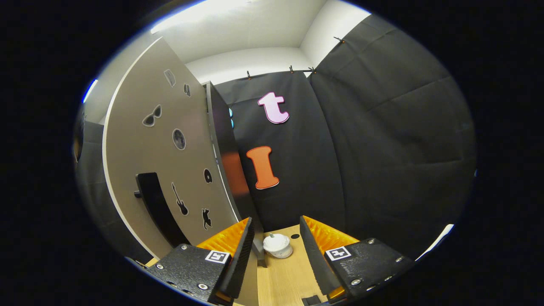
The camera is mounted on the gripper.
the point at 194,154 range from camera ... 28 centimeters
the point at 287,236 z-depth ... 68 centimeters
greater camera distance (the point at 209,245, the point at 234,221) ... the point at 234,221
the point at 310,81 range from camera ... 101 centimeters
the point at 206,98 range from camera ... 43 centimeters
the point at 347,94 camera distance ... 70 centimeters
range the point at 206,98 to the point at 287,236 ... 89 centimeters
